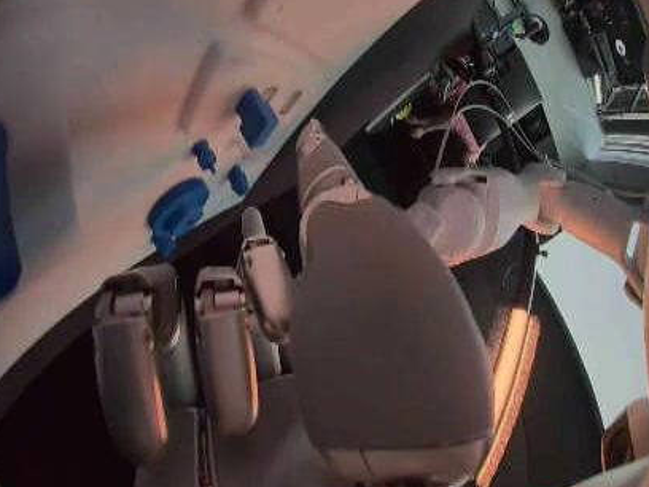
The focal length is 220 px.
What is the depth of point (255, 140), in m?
0.12
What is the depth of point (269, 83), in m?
0.13
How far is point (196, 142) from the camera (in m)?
0.13
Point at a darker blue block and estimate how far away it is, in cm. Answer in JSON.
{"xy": [255, 115], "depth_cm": 11.7}
